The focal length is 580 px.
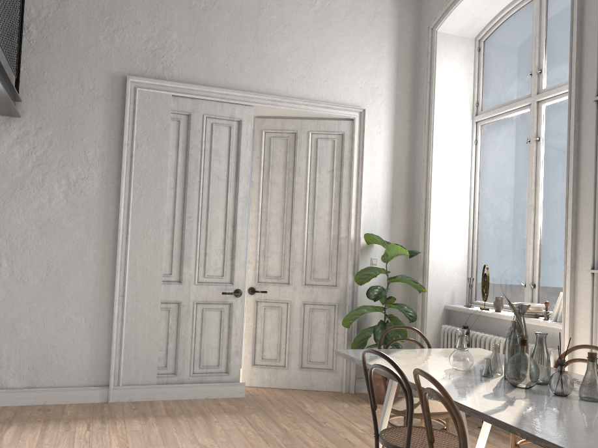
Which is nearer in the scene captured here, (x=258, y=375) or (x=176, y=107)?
(x=176, y=107)

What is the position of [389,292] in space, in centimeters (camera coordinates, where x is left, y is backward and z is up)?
(-95, -606, -72)

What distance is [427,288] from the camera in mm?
5803

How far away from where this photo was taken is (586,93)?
405 centimetres

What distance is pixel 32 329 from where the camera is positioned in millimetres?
4929

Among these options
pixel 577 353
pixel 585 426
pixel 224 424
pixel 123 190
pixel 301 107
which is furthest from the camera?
pixel 301 107

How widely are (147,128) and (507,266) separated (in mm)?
3598

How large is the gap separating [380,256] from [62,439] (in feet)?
11.2

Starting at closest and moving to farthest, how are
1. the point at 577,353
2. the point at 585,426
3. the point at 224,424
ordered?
the point at 585,426 < the point at 577,353 < the point at 224,424

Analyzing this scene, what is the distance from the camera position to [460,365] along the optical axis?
3.13m

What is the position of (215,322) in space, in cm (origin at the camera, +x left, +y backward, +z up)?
(79, -549, -94)

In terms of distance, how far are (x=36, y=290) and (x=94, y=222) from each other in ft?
2.47

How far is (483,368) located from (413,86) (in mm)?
3939

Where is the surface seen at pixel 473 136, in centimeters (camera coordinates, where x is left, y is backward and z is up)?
(-181, -602, 91)

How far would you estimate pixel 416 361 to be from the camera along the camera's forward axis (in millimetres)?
3398

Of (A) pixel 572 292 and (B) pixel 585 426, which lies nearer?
(B) pixel 585 426

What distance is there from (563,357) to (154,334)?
3.42 m

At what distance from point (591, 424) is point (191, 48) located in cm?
460

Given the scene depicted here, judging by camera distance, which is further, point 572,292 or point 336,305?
point 336,305

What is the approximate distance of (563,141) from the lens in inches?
193

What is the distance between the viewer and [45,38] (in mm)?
5060

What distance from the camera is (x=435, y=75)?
19.4 feet

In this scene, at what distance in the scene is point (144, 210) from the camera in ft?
17.3
